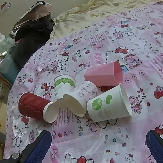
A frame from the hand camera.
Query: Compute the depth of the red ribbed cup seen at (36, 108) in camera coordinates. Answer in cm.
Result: It's roughly 29.1 cm from the lens.
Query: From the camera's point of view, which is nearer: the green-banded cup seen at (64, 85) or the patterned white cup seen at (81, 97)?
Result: That's the patterned white cup.
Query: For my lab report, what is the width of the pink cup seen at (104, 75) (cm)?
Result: 5.8 cm or so.
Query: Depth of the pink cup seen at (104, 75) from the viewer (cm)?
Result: It's about 27.9 cm away.
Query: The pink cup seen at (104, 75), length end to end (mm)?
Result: Around 104 mm long.
